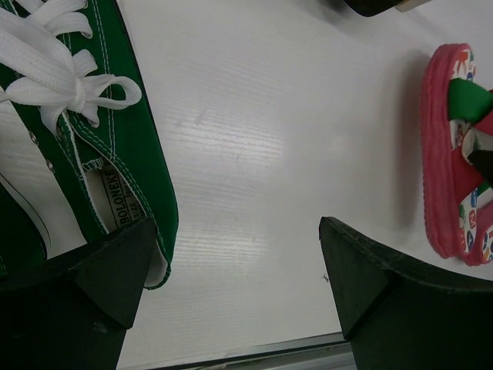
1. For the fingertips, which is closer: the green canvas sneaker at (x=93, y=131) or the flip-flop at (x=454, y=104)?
closer: the green canvas sneaker
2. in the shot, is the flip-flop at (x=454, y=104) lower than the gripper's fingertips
no
